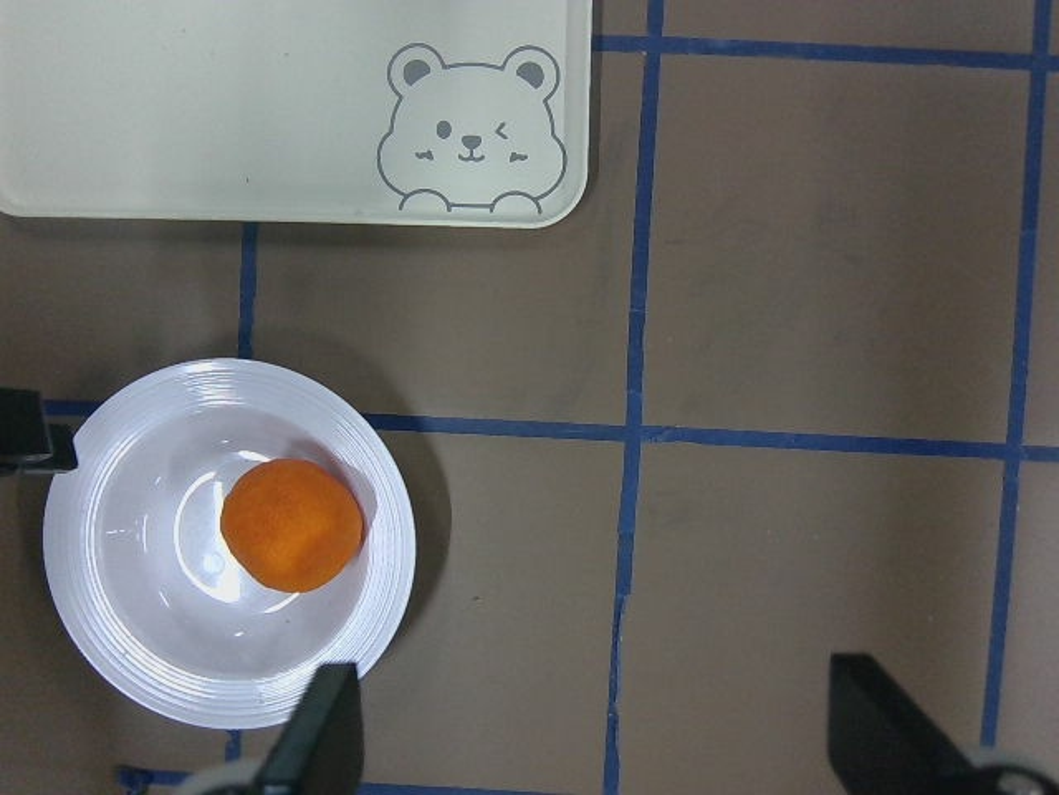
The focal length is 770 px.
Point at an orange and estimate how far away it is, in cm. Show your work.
Location: (292, 522)
Endpoints: (243, 475), (339, 571)
Apparent size = sqrt((339 - 243)^2 + (571 - 475)^2) = 136 px
Real size: about 7.7 cm
Distance = focal length * real size / apparent size = 770 * 7.7 / 136 = 43.6 cm
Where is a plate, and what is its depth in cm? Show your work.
Location: (207, 646)
Endpoints: (67, 632), (386, 449)
Apparent size = sqrt((386 - 67)^2 + (632 - 449)^2) = 368 px
Real size: about 22.5 cm
Distance = focal length * real size / apparent size = 770 * 22.5 / 368 = 47.1 cm
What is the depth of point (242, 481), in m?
0.440
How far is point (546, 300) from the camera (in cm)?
48.0
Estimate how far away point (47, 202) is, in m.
0.478
